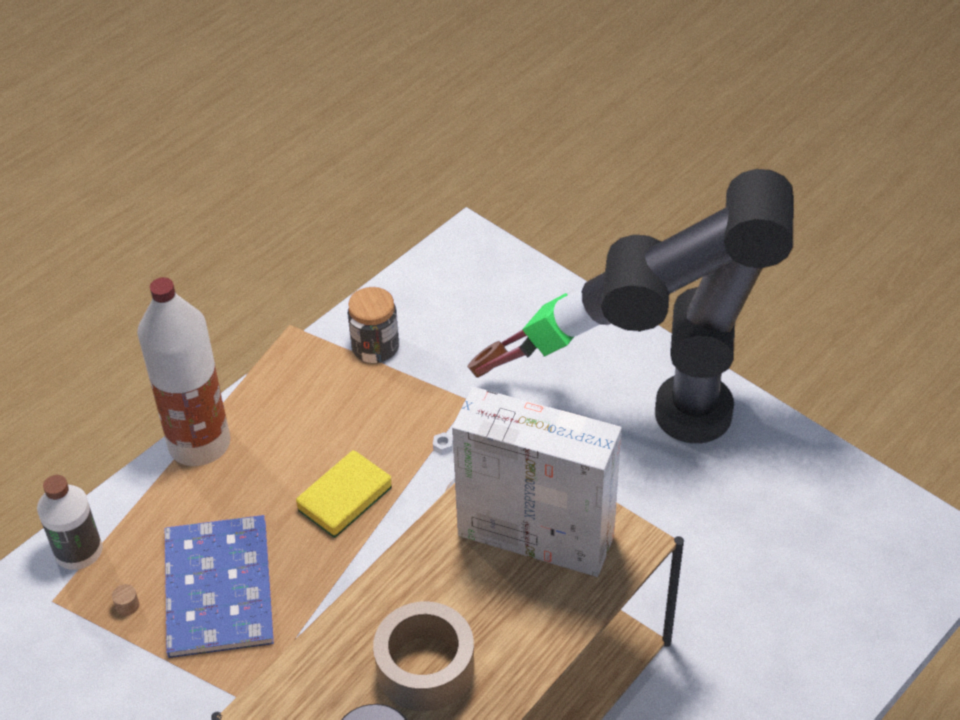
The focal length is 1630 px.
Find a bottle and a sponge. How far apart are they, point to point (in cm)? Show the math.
Bottle: at (183, 377), depth ≈ 210.5 cm
Sponge: at (344, 493), depth ≈ 217.2 cm
Offset across the image ≈ 25.6 cm
Depth offset = 217.2 − 210.5 = 6.7 cm
Straight-line distance = √(offset across the image² + depth offset²) = √(25.6² + 6.7²) = 26.5 cm
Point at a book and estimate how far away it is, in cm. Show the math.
Position in the image: (217, 586)
Opposite edges: (166, 589), (269, 582)
Size in pixels = √((269 − 166)² + (589 − 582)²) = 103 px
Real size ≈ 13.3 cm
Depth = focal length × real size ÷ size in pixels = 1630 × 13.3 ÷ 103 = 210.5 cm
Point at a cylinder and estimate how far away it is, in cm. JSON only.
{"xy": [125, 599], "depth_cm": 206.6}
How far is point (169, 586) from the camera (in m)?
2.09
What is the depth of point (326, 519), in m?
2.14
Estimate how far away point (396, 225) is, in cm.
390.7
